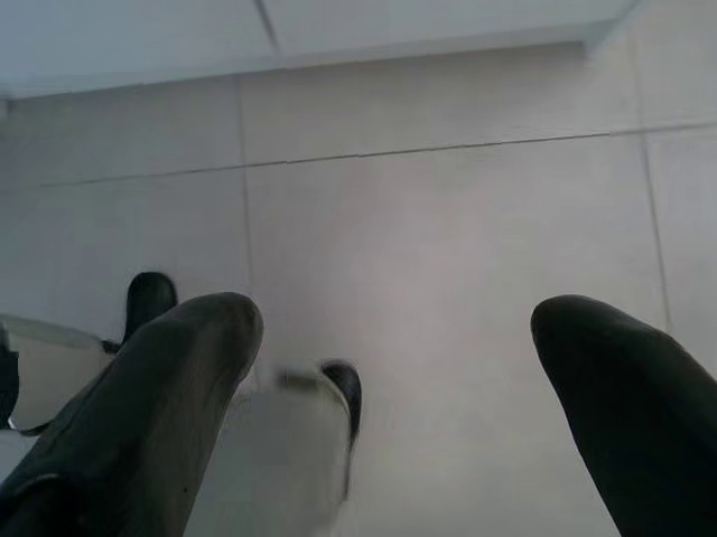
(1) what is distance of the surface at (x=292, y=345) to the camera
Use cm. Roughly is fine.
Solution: 62 cm
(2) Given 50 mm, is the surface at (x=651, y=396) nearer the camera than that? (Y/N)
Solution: N
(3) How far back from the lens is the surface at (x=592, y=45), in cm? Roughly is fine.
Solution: 62 cm
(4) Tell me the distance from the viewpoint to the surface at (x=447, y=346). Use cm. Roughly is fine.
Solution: 62 cm
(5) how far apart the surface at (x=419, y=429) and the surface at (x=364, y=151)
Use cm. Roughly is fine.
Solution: 38 cm
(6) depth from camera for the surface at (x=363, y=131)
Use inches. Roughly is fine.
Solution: 25 in
